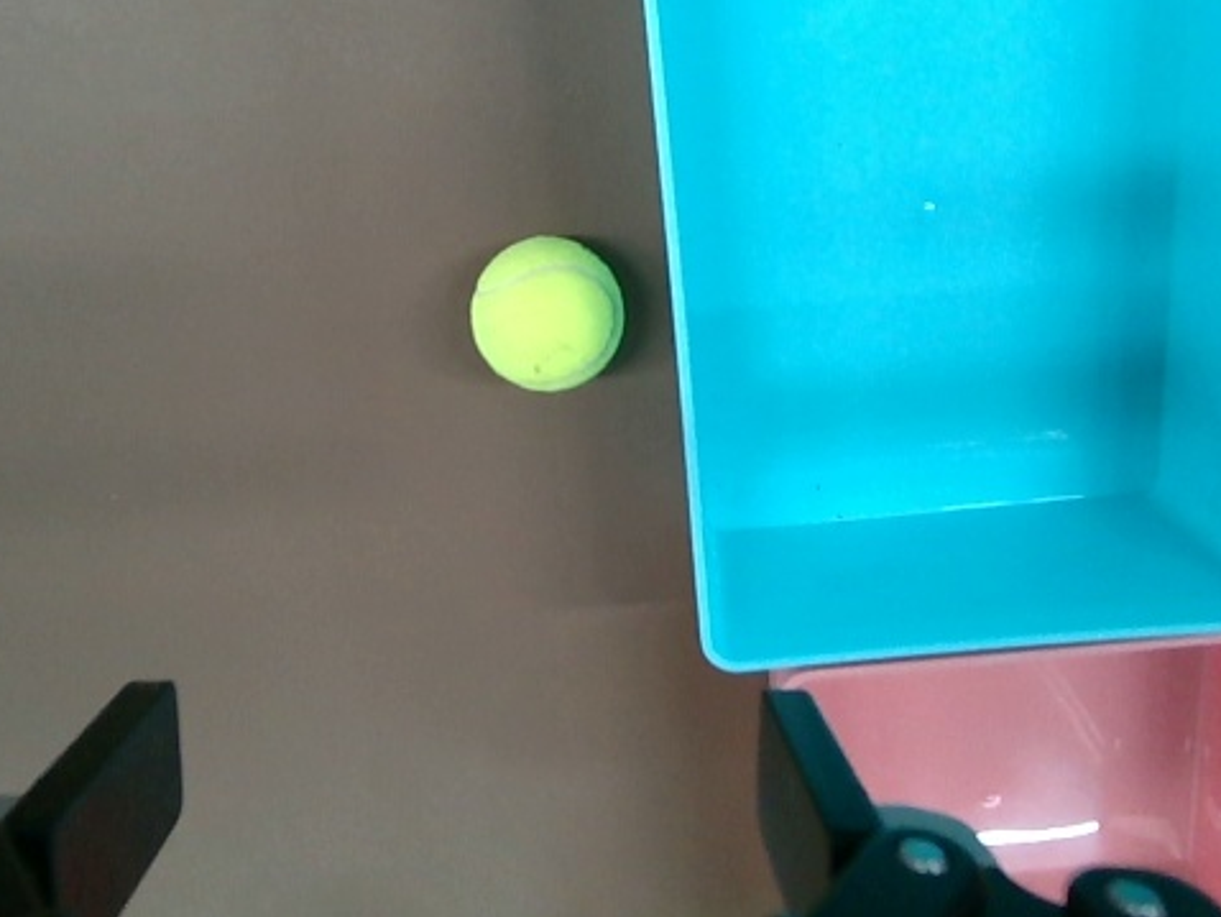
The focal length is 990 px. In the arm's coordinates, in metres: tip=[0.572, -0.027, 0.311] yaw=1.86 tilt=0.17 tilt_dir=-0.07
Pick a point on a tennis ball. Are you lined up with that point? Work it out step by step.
Tennis ball: pixel (545, 310)
Spot straight below the gripper: (548, 320)
Gap right in the picture: about -0.001 m
Gap up in the picture: about 0.004 m
Picture right, in the arm's axes = (cos(yaw), sin(yaw)) = (cos(1.86), sin(1.86)) = (-0.285, 0.958)
Picture up, in the arm's axes = (-sin(yaw), cos(yaw)) = (-0.958, -0.285)
Move = gap right * picture right + gap up * picture up = -0.001 * (-0.285, 0.958) + 0.004 * (-0.958, -0.285) = (-0.004, -0.002) m
Goal = tip + move = (0.572, -0.027) + (-0.004, -0.002) = (0.568, -0.029) m
Length of the move = sqrt((-0.004)^2 + (-0.002)^2) = 0.004 m
Lined up (within 0.02 m)? 0.004 < 0.02, so yes
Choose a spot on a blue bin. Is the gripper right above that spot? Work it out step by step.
Blue bin: pixel (1005, 16)
Spot straight below the gripper: (548, 320)
Gap right in the picture: about 0.194 m
Gap up in the picture: about 0.122 m
Picture right, in the arm's axes = (cos(yaw), sin(yaw)) = (cos(1.86), sin(1.86)) = (-0.285, 0.958)
Picture up, in the arm's axes = (-sin(yaw), cos(yaw)) = (-0.958, -0.285)
Move = gap right * picture right + gap up * picture up = 0.194 * (-0.285, 0.958) + 0.122 * (-0.958, -0.285) = (-0.172, 0.151) m
Goal = tip + move = (0.572, -0.027) + (-0.172, 0.151) = (0.400, 0.124) m
Length of the move = sqrt((-0.172)^2 + 0.151^2) = 0.229 m
Lined up (within 0.02 m)? 0.229 >= 0.02, so no
